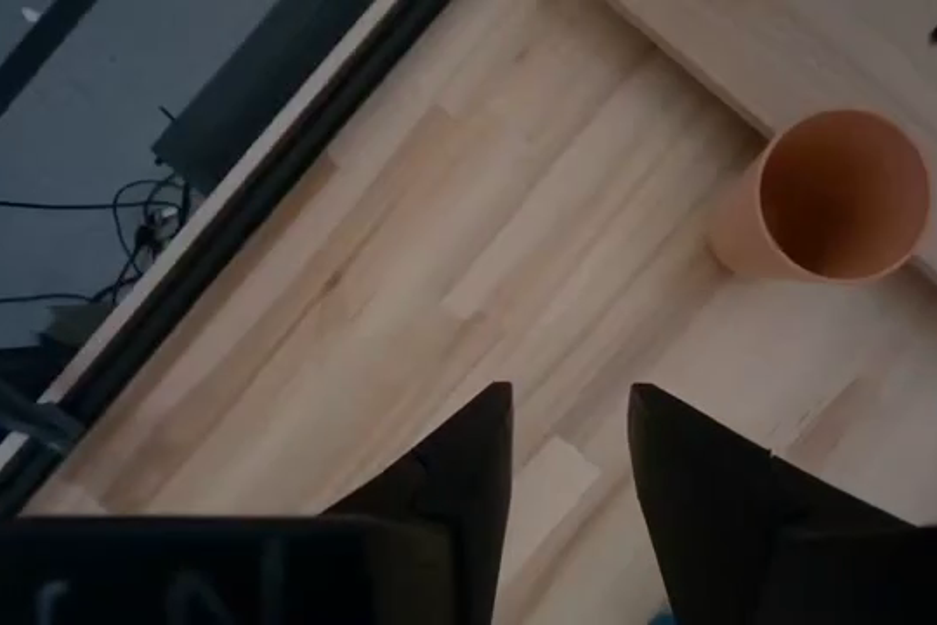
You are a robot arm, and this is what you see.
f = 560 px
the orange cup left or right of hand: Right
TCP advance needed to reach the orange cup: 254 mm
